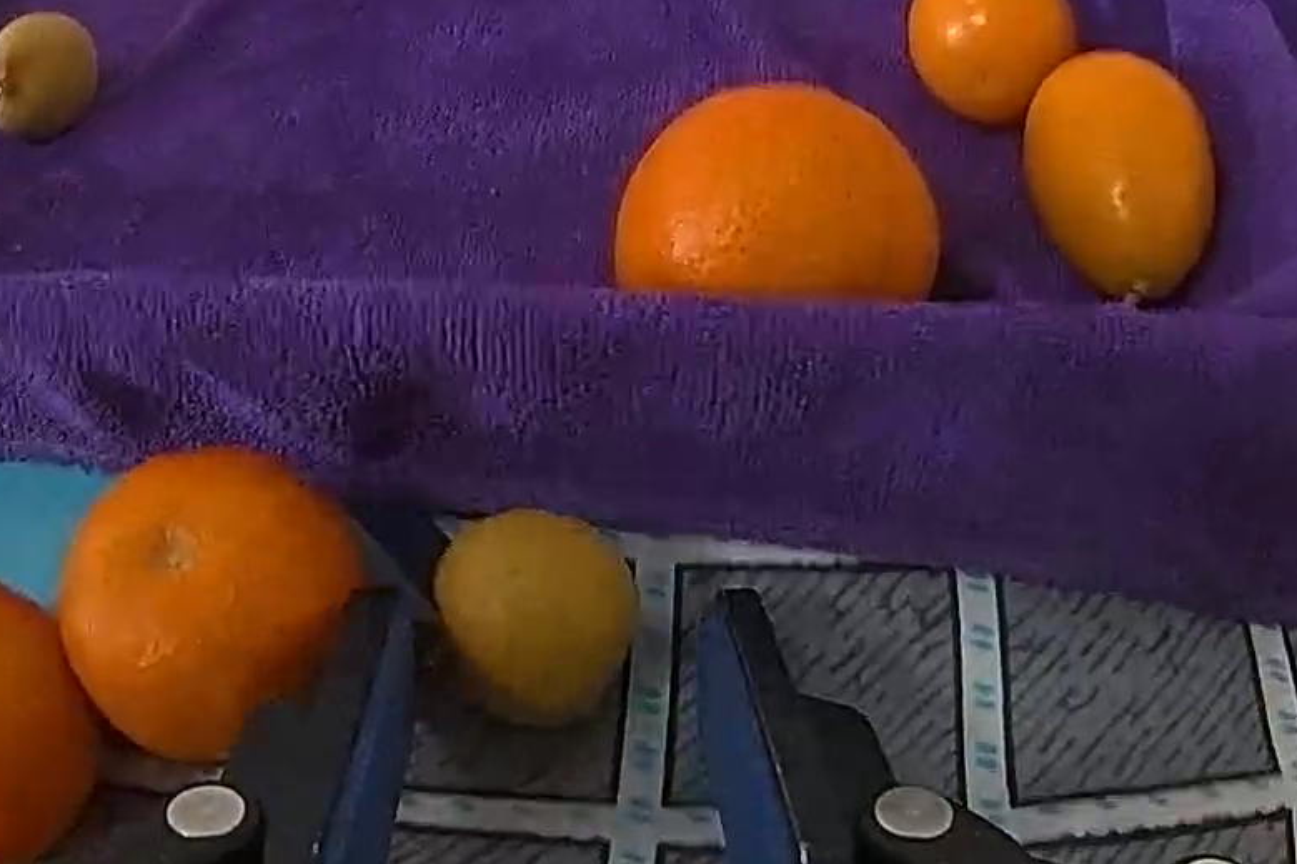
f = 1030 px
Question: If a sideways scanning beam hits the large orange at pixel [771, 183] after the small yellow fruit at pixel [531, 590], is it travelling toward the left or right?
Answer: right

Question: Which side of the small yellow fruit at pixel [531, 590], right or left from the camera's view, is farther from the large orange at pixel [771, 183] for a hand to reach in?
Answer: left

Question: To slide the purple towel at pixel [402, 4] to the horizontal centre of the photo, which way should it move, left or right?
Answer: right

